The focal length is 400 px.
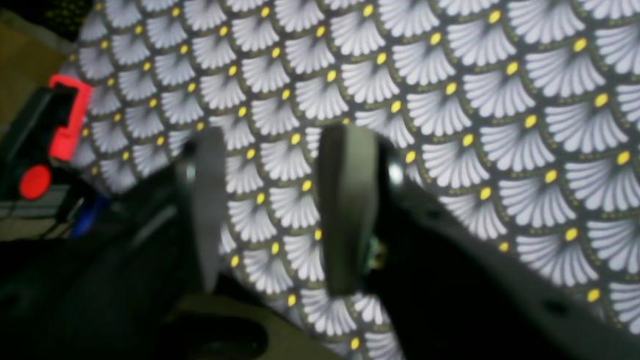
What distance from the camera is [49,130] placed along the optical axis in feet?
0.83

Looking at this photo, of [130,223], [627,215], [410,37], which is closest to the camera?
[130,223]

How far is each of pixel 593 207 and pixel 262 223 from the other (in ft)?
0.52

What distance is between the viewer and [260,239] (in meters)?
0.23

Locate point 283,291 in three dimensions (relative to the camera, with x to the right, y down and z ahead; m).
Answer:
(-0.021, 0.062, 0.222)

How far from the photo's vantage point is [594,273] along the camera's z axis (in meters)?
0.19

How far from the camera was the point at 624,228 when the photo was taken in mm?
188

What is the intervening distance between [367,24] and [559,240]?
0.14 m

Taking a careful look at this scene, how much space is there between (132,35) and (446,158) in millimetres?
216

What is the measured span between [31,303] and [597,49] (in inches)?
9.20

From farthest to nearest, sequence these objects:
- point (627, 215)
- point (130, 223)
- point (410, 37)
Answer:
point (410, 37)
point (627, 215)
point (130, 223)

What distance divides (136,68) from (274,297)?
6.87 inches

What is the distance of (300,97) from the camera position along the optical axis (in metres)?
0.23

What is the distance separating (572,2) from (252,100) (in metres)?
0.17

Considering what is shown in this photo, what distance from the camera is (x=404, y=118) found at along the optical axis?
0.704 ft

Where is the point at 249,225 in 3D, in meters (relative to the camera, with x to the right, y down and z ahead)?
(-0.041, 0.026, 0.229)

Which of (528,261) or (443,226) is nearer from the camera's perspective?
(443,226)

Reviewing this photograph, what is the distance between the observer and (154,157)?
0.25 metres

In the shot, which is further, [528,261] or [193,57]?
[193,57]

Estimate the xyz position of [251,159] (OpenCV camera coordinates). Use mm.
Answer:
(-41, -12, 232)

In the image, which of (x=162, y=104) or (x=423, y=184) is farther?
(x=162, y=104)

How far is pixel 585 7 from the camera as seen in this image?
0.654ft

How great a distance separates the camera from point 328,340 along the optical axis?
21.5 centimetres
